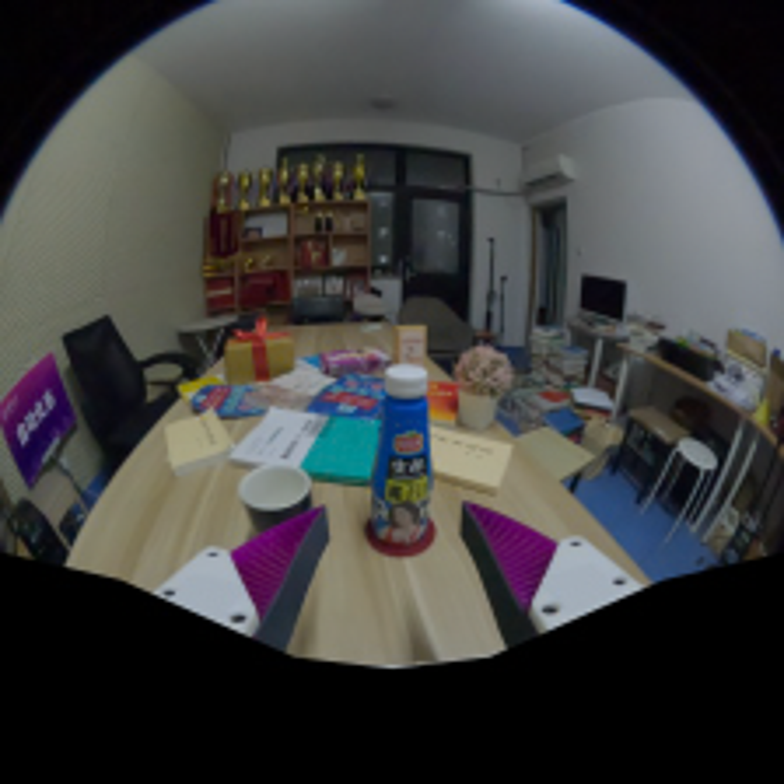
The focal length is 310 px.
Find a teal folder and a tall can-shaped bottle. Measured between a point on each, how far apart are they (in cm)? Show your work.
Teal folder: at (344, 449), depth ≈ 51.6 cm
Tall can-shaped bottle: at (404, 442), depth ≈ 29.6 cm
Gap in the image plane ≈ 10.8 cm
Depth gap = 51.6 - 29.6 = 22.0 cm
Straight-line distance = sqrt(gap in the image plane^2 + depth gap^2) = sqrt(10.8^2 + 22.0^2) = 24.5 cm
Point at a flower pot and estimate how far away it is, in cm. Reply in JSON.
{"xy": [484, 372], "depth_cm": 57.5}
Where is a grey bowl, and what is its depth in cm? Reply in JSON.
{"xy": [278, 495], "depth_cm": 33.8}
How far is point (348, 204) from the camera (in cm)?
284.7
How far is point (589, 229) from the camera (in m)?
2.177
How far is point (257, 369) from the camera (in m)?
0.816
